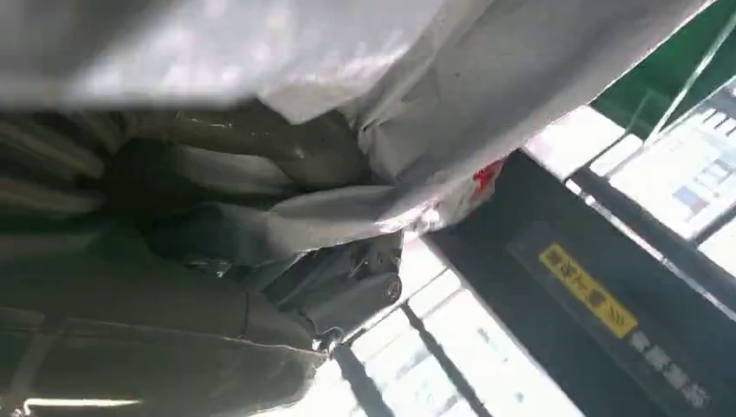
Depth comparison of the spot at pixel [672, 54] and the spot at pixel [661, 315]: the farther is the spot at pixel [672, 54].
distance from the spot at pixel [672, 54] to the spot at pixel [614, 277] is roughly 0.218 metres
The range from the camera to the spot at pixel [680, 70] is 0.349 metres.
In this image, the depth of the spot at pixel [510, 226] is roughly 0.356 metres.
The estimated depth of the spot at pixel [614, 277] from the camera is 0.317 metres.
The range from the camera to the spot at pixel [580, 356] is 0.303 metres.
